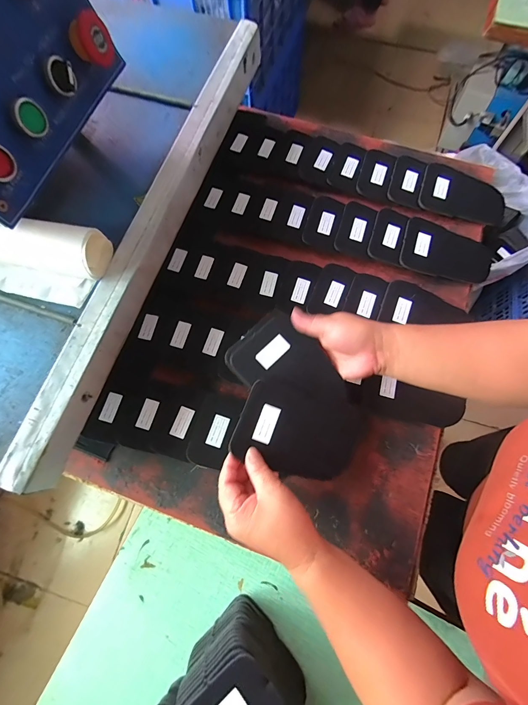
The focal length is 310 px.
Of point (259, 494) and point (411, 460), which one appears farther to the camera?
point (411, 460)

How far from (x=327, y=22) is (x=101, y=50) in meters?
1.917

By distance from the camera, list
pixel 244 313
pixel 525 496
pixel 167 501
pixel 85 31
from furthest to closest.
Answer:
pixel 244 313 > pixel 167 501 > pixel 85 31 > pixel 525 496

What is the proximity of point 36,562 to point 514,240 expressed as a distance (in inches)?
76.41

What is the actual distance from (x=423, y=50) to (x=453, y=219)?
1.687 m

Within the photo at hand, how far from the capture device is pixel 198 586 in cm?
45.8

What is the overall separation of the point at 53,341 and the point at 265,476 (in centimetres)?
27.9

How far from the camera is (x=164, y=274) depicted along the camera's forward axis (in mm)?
508

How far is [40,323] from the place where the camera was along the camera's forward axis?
36.3cm

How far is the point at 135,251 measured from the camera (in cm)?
38.2

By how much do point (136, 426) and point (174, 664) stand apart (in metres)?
0.331

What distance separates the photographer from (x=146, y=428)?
0.436 meters

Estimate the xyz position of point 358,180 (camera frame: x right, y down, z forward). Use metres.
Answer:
(0.164, -0.296, 0.542)

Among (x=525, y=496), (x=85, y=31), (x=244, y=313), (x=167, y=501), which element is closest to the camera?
(x=525, y=496)

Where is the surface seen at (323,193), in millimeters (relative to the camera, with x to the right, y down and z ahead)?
(102, -273, 543)

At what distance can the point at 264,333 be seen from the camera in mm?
393

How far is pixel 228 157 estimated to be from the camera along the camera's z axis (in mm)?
571

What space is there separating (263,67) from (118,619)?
5.209 ft

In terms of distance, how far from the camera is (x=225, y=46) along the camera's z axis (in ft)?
1.520

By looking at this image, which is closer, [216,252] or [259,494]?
[259,494]

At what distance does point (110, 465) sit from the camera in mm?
436

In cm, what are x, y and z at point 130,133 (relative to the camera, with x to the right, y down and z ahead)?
(-18.0, -29.6, 43.3)

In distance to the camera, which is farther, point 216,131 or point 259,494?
point 216,131
